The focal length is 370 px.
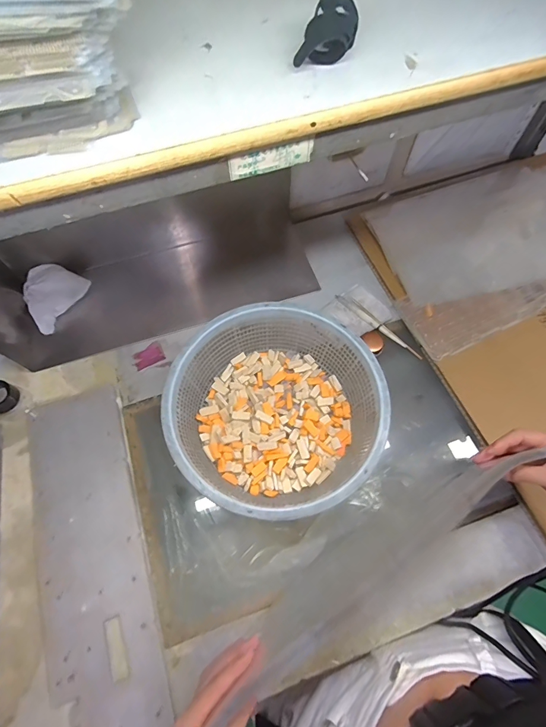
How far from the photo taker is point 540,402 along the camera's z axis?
0.502 meters

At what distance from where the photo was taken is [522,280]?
1.996 feet

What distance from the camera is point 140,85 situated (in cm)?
24.2

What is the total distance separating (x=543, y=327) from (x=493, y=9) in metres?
0.583

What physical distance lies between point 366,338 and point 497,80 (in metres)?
0.332

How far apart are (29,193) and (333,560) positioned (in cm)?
45.7

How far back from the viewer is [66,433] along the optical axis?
47.9 centimetres

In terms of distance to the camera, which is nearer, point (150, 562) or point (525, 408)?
point (150, 562)

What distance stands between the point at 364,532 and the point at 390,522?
1.40 inches

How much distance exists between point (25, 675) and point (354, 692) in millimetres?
341

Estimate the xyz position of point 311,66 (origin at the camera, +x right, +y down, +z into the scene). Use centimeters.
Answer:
(2.7, -20.5, 25.3)

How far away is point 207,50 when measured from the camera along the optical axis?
0.858 feet

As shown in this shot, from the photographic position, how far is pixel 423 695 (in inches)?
11.60

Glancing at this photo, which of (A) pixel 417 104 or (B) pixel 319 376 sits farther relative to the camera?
(B) pixel 319 376

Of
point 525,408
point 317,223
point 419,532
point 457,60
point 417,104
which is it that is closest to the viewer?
point 417,104

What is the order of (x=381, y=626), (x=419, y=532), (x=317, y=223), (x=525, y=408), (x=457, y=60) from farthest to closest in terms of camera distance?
(x=457, y=60) → (x=317, y=223) → (x=525, y=408) → (x=419, y=532) → (x=381, y=626)

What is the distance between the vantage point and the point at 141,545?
44.3 cm

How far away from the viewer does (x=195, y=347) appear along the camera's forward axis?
455 mm

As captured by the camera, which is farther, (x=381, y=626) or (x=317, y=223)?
(x=317, y=223)

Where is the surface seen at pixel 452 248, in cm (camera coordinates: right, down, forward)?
(31.8, -20.4, 65.2)

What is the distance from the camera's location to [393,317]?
22.07 inches

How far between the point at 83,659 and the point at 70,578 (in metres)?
0.080

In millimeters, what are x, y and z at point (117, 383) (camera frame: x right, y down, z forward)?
(-229, 30, 542)
